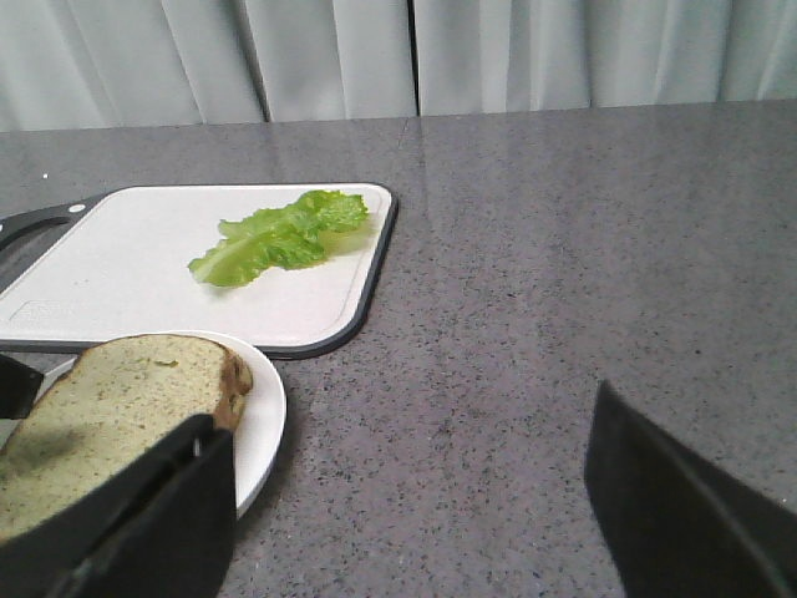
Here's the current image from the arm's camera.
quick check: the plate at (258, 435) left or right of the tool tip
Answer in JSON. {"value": "left"}
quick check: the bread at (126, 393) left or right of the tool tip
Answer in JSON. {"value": "left"}
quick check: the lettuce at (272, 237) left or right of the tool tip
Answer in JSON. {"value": "left"}
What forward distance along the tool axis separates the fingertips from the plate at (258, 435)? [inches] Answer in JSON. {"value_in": 7.8}
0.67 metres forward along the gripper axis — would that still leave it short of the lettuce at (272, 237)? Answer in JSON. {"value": false}
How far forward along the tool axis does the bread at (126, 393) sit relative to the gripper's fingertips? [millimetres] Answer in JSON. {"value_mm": 205}
